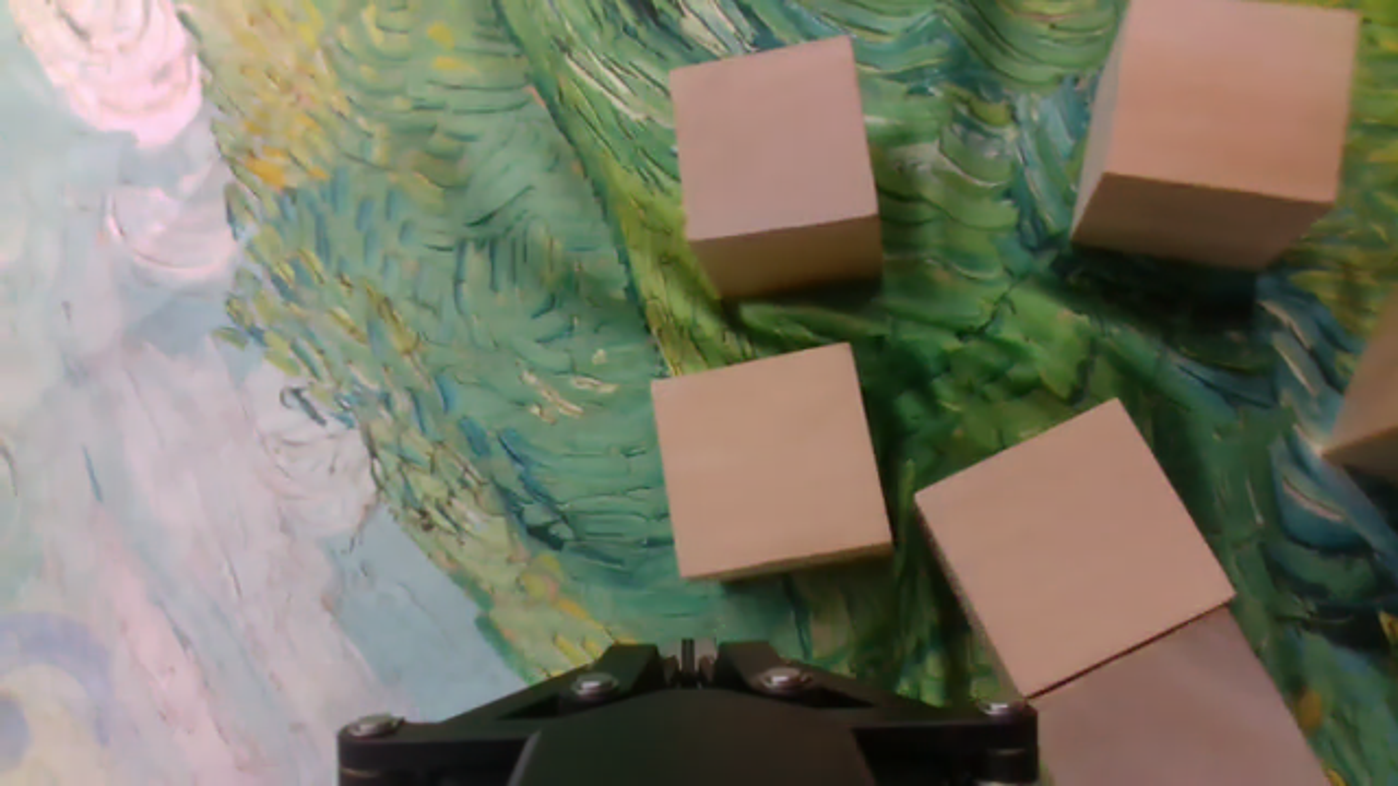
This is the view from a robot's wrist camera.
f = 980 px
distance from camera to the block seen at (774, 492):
28 cm
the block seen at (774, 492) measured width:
6 cm
